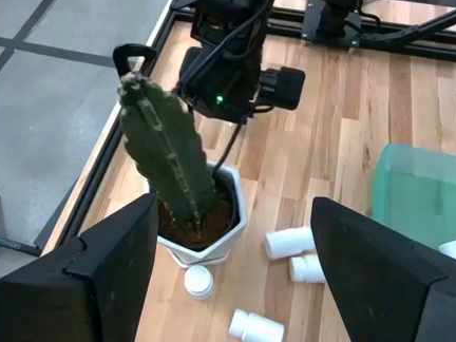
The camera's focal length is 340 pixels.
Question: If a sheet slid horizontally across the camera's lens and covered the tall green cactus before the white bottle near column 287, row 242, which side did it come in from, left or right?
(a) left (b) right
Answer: a

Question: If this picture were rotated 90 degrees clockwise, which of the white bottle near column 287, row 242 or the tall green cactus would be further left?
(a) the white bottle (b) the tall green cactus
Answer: a

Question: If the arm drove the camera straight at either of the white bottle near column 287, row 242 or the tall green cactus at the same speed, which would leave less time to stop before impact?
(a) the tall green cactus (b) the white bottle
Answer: a

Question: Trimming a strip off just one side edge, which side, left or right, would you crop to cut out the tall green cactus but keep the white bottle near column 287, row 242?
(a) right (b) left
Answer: b

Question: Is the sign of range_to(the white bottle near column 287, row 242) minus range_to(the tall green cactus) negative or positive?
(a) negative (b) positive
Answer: b

